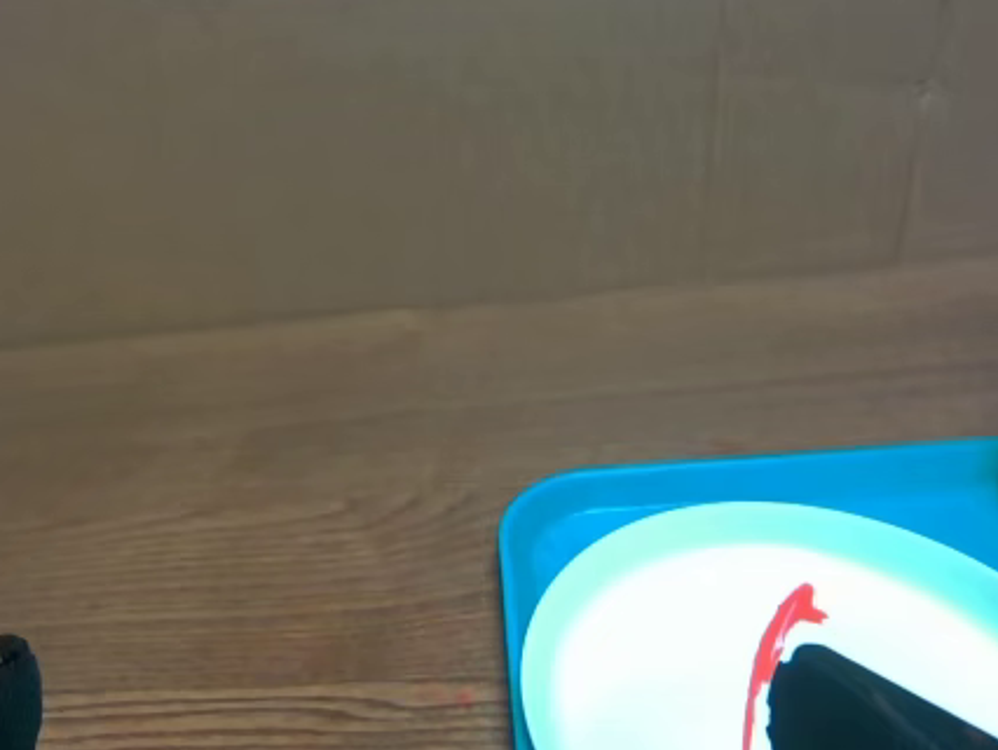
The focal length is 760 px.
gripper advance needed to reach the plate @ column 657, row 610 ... 0.168 meters
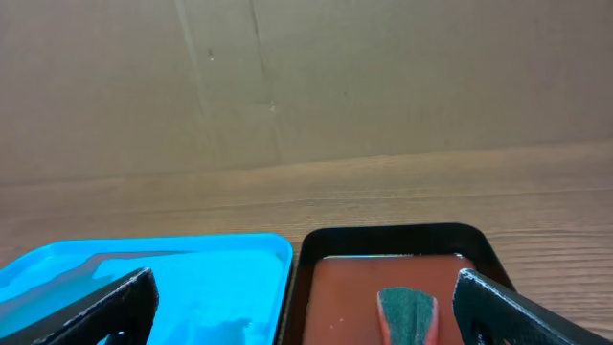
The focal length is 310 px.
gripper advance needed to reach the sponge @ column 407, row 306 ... 0.122 meters
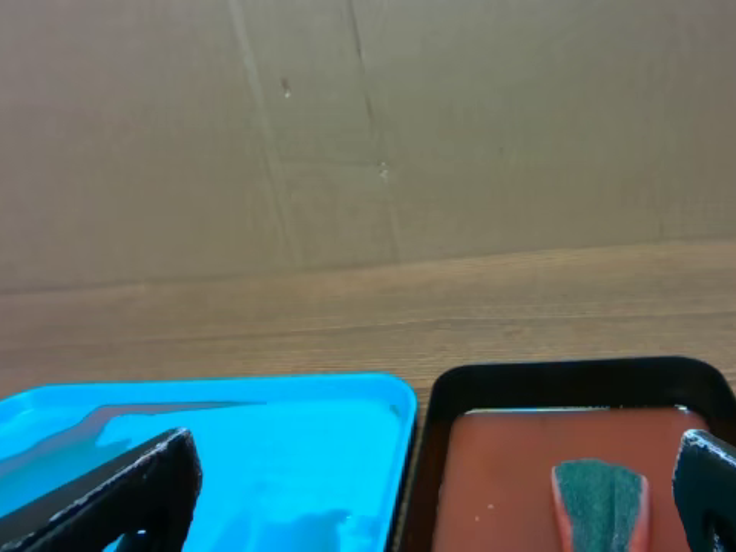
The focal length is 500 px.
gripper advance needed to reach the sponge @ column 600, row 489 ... 0.122 meters
